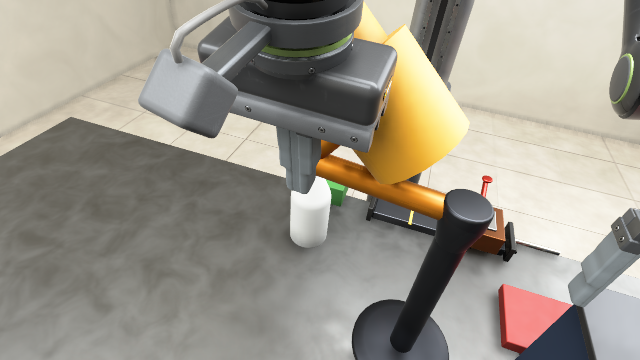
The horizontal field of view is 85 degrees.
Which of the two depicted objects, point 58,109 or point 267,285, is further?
point 58,109

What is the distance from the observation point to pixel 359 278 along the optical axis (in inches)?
22.49

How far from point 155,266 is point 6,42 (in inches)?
92.40

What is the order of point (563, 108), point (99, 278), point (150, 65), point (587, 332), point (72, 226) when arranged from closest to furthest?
point (587, 332)
point (99, 278)
point (72, 226)
point (563, 108)
point (150, 65)

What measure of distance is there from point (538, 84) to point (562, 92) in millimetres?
177

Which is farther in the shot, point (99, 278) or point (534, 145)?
point (534, 145)

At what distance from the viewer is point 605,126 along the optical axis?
259.7 cm

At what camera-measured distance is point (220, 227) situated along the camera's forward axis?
2.073ft

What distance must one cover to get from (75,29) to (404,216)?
9.087ft

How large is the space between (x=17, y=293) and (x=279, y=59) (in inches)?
23.16

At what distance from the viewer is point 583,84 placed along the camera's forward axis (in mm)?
2477

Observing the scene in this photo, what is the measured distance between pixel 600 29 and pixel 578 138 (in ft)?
2.49

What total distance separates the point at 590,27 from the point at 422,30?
85.25 inches

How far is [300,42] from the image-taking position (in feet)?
0.53

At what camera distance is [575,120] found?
2.64 m

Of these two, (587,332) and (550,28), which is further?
(550,28)

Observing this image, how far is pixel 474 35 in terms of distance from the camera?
8.250 ft

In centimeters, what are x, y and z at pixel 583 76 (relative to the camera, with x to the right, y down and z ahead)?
(185.4, -72.8, 244.7)

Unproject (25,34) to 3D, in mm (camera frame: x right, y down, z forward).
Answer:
(-1792, -885, 2116)

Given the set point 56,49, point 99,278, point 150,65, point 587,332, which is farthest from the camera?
point 150,65

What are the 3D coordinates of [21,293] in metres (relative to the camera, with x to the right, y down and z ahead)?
(-0.440, 0.167, 0.512)

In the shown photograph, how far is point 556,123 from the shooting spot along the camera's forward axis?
2.70 m

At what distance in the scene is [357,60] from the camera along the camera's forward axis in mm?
191
